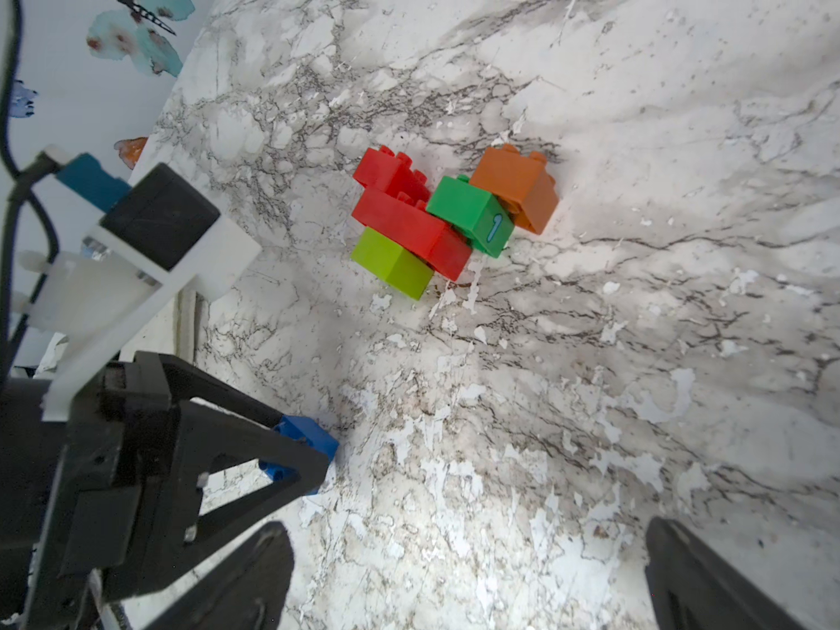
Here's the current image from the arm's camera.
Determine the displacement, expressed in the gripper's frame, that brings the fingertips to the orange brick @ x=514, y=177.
Shift 0.9 inches to the right, 2.8 inches up and 4.6 inches forward.

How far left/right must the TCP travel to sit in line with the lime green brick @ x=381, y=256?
Looks like 1.7 inches to the left.

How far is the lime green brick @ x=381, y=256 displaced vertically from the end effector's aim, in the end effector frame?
A correction of 1.3 inches up.

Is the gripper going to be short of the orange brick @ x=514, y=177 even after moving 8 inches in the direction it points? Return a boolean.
false

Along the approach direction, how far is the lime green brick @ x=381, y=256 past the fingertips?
Approx. 5.1 inches.

